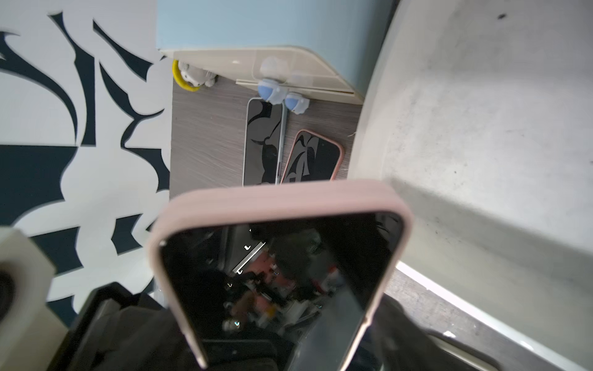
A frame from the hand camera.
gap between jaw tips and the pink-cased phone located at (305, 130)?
0.243 m
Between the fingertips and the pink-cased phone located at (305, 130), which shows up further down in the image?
the fingertips
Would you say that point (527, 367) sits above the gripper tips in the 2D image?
no
